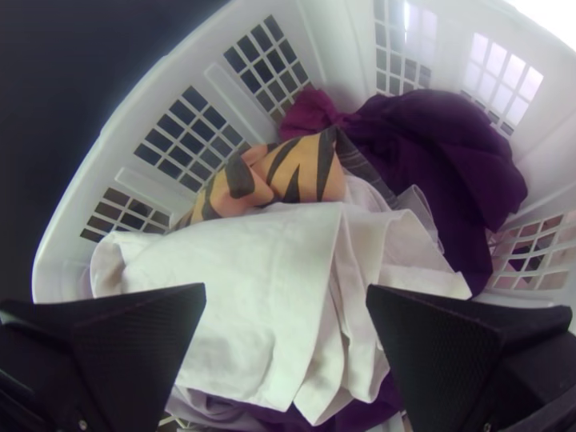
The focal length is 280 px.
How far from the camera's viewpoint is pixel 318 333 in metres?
0.142

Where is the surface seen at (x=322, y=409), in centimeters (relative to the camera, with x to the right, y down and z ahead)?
(2.3, 12.7, 14.8)

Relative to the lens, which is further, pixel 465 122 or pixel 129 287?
pixel 465 122

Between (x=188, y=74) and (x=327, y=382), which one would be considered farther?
(x=188, y=74)

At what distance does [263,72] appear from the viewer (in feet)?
1.022

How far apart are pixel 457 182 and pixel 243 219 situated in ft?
0.684

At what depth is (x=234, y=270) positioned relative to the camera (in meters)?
0.152

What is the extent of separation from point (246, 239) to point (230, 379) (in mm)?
107

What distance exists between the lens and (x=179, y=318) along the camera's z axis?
3.32 inches

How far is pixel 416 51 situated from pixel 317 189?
22.7cm

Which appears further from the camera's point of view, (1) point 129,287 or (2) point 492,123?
(2) point 492,123

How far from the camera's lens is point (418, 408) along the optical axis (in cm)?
6.5

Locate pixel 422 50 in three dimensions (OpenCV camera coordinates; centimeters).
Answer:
(15.3, -18.8, 24.6)

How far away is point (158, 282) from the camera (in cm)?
17.9

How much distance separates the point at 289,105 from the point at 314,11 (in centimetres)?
14.2

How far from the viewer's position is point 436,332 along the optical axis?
63 millimetres

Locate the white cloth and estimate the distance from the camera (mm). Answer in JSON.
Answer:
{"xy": [272, 257], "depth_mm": 144}

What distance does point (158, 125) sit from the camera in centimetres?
26.9
